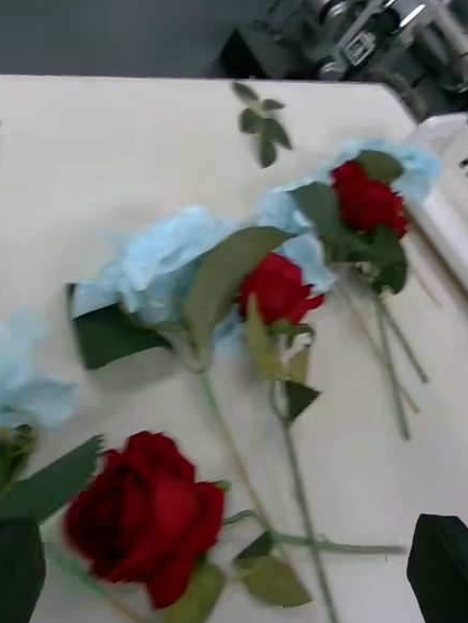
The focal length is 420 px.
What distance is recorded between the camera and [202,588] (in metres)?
0.262

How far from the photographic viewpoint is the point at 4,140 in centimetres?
34.8

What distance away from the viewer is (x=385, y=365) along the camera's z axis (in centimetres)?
50.7

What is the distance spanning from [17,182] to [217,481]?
0.938ft

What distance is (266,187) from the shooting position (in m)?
0.538

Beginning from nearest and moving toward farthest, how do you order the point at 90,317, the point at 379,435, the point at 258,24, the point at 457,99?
1. the point at 90,317
2. the point at 379,435
3. the point at 258,24
4. the point at 457,99

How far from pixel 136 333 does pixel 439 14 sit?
10.198ft

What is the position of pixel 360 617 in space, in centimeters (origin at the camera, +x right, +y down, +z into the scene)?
(10.2, 24.9, 33.0)

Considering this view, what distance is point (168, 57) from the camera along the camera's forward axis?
6.764ft

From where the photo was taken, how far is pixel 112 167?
40.3 cm

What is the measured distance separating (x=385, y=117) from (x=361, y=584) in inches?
36.32

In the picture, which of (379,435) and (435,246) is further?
(435,246)

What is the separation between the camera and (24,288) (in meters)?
0.300

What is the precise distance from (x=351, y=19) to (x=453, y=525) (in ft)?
7.752

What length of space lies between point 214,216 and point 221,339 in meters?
0.150

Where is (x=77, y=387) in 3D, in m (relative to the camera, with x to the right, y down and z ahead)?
(-0.109, 0.053, 0.287)

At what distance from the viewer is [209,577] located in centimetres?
26.8

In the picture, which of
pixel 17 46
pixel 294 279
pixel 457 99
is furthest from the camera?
pixel 457 99

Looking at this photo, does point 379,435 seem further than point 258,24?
No

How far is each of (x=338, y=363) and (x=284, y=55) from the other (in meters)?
2.337

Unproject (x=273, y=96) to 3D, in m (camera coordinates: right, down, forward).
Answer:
(0.063, -0.343, 0.668)

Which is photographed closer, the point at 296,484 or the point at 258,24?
the point at 296,484

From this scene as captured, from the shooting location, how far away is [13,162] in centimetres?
34.3
